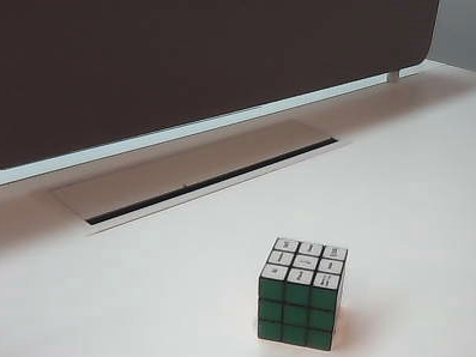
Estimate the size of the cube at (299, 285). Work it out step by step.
Physical size ≈ 7.8 cm
Edge pixels: (290, 343), (307, 242)
Size in the image = sqrt((307 - 290)^2 + (343 - 242)^2) = 102 px
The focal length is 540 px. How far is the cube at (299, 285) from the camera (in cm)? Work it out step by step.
Distance = focal length * physical size / size in the image = 540 * 7.8 / 102 = 41.3 cm
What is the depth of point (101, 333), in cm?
40.7
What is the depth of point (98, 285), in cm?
45.5
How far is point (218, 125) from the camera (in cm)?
78.1
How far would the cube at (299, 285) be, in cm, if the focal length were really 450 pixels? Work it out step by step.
Distance = focal length * physical size / size in the image = 450 * 7.8 / 102 = 34.4 cm
